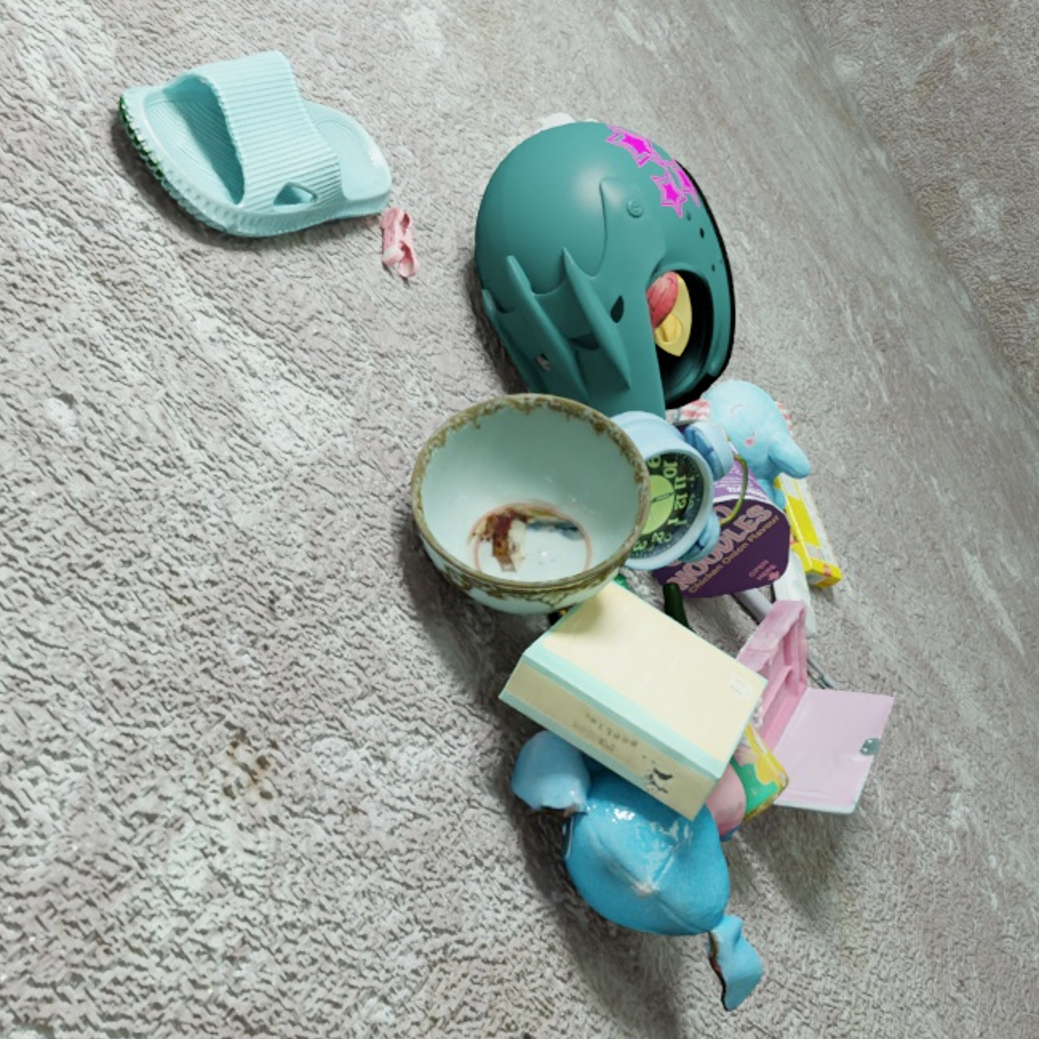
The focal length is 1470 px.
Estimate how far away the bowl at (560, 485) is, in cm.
99.4
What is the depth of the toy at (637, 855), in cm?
97.5
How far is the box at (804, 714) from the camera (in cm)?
123.3
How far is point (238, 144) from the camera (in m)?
0.98
